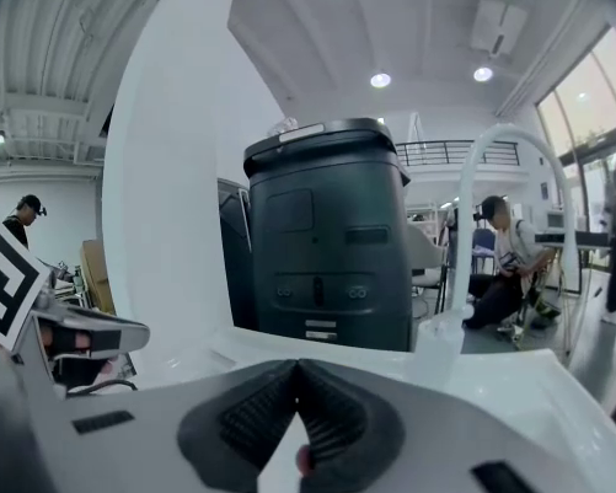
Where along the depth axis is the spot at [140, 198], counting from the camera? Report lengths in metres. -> 0.28 meters
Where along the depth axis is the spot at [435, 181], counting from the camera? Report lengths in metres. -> 4.59 meters
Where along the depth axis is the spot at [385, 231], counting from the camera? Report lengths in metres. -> 0.49 meters
